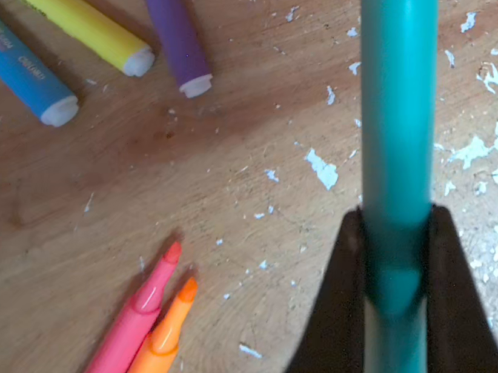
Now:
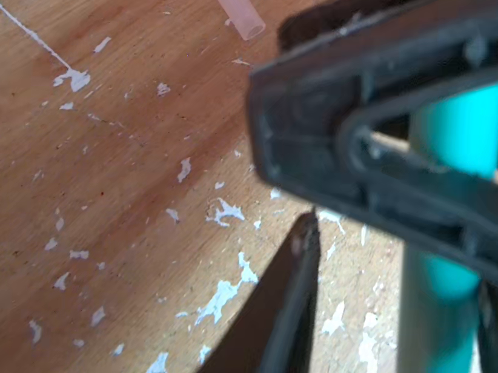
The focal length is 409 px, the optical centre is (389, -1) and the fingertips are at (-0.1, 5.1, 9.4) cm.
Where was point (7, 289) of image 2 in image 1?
[316, 51]
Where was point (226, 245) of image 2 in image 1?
[488, 109]
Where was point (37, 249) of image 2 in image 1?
[342, 31]
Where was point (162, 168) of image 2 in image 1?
[449, 11]
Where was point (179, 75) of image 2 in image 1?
out of view
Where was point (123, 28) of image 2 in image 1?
out of view
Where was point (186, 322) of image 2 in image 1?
[441, 155]
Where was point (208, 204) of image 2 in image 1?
[481, 65]
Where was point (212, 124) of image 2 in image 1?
out of view
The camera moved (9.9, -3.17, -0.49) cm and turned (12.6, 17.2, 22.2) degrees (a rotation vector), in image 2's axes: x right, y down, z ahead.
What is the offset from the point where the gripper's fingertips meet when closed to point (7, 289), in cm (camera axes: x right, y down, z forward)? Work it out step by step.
In image 1: (316, 51)
Lens distortion: small
Corrected for the turn = (316, 51) rotated by (-12.6, -17.2, -22.2) degrees = (221, 210)
Disparity in x = 221 - 7 = 214 px
Pixels from centre = 221 - 389 = -168 px
Depth = (focal length * move right - pixels from centre * move ahead) / disparity = (409 * 9.9 - (-168) * (-0.49)) / 214 = (4049.1 - 82.32) / 214 = 3966.78 / 214 = 18.5 cm
Right of the camera ≈ -17.4 cm
Down from the camera ≈ 12.3 cm
From the fingertips = (right, down, depth) - fingertips = (-17.4, 12.3, 18.5) - (-0.1, 5.1, 9.4) = (-17.3, 7.2, 9.1) cm
Between the fingers? no
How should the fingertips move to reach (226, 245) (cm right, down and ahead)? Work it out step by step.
In image 1: (488, 109)
Lens distortion: small
Corrected for the turn = (488, 109) rotated by (-12.6, -17.2, -22.2) degrees = (422, 179)
Disparity in x = 422 - 226 = 196 px
Pixels from centre = 422 - 389 = 33 px
Depth = (focal length * move right - pixels from centre * move ahead) / disparity = (409 * 9.9 - 33 * (-0.49)) / 196 = (4049.1 - (-16.17)) / 196 = 4065.27 / 196 = 20.7 cm
Right of the camera ≈ -8.3 cm
Down from the camera ≈ 11.7 cm
From the fingertips = (right, down, depth) - fingertips = (-8.3, 11.7, 20.7) - (-0.1, 5.1, 9.4) = (-8.2, 6.6, 11.3) cm
Between the fingers? no
